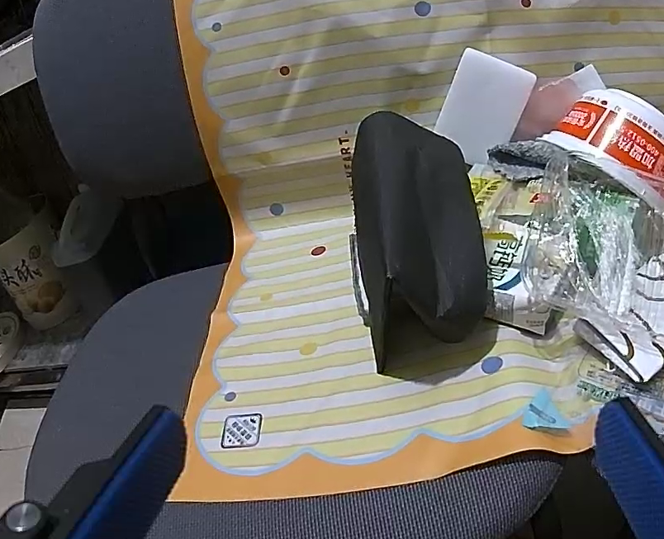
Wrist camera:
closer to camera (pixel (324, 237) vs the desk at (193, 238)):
Not in frame
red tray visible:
N
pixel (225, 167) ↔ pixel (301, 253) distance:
12.1 centimeters
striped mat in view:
Y
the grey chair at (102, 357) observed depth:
45.2 centimeters
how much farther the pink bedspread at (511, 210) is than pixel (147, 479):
Can't see any pink bedspread
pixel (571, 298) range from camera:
32.0 centimeters
